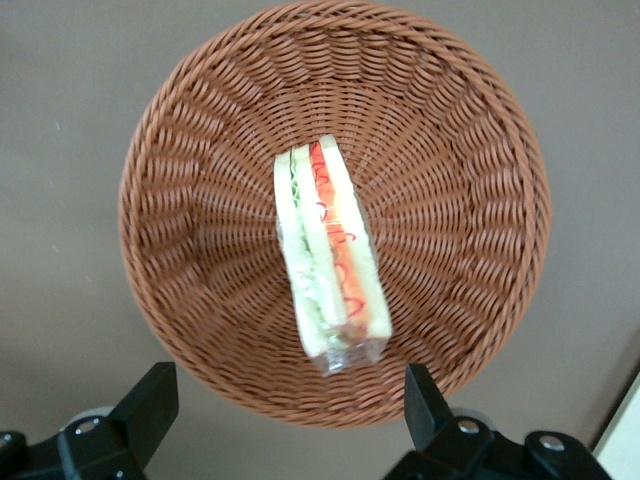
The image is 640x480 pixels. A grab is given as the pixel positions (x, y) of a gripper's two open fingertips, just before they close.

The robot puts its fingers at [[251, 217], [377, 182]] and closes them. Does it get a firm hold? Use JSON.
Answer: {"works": true}

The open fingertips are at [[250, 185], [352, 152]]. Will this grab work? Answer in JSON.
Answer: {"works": false, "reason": "off_balance"}

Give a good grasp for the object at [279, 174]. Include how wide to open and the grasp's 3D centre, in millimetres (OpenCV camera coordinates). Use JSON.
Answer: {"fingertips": [[270, 268], [388, 230]], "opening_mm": 76, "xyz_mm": [4, 3, 237]}

